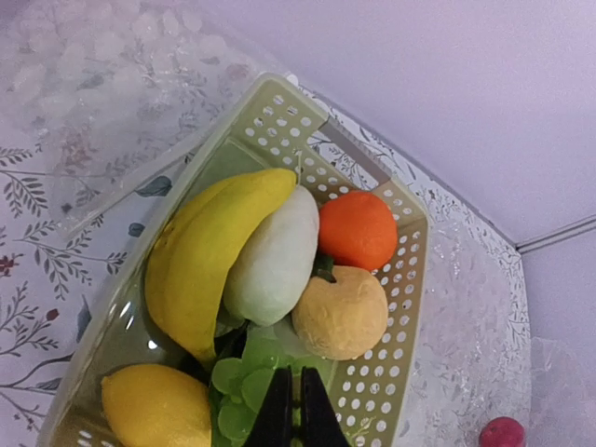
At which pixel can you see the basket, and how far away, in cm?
[402,280], 27.5 cm

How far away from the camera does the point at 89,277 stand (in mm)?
184

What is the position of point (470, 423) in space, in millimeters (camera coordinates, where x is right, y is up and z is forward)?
(275, -320, 375)

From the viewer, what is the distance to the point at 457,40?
1.028 ft

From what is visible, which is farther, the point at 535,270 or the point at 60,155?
the point at 535,270

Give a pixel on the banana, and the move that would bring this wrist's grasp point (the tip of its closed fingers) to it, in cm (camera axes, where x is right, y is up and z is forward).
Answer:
[209, 252], offset (-4.7, 3.3, 7.6)

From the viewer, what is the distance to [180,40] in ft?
0.889

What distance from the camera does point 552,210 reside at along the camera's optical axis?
0.608m

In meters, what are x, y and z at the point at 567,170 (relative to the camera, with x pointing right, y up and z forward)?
(0.552, 0.098, 0.475)

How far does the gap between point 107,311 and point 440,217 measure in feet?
1.615

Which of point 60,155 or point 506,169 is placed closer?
point 60,155

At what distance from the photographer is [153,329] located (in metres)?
0.196

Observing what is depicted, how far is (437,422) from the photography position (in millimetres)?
331

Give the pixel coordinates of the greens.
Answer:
(244,377)

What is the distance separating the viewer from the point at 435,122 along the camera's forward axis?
44.0cm

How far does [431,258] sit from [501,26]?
1.083ft

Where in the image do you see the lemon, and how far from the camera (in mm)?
(154, 408), 132 mm

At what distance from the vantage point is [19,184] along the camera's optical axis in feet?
0.551

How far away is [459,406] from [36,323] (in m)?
0.509

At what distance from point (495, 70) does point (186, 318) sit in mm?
451

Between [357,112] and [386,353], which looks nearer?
[386,353]
